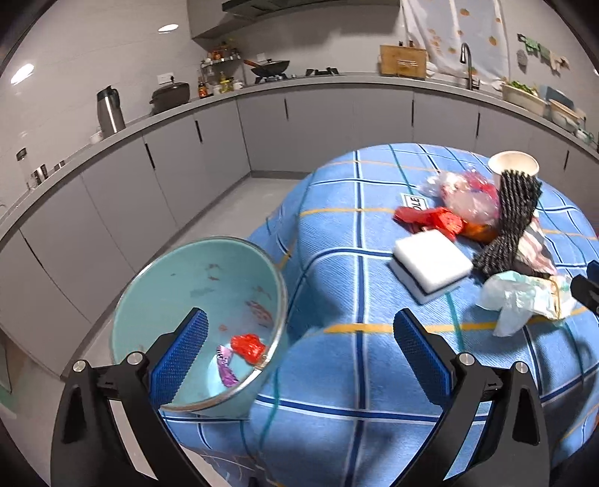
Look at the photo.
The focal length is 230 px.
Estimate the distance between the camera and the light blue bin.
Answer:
0.334 m
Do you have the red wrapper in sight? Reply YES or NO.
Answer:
YES
